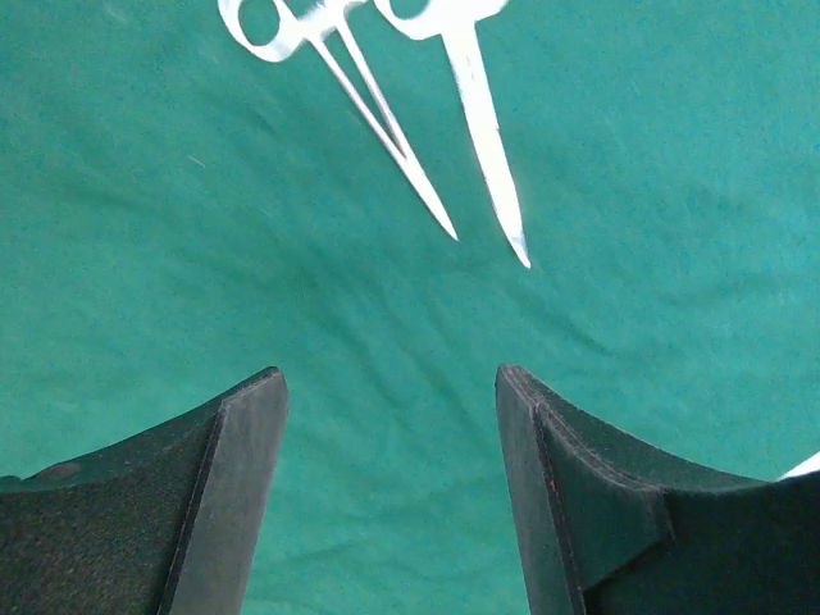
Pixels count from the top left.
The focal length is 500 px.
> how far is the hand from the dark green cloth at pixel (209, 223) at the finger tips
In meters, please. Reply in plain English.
The gap from the gripper tips to the dark green cloth at pixel (209, 223) is around 0.112 meters.
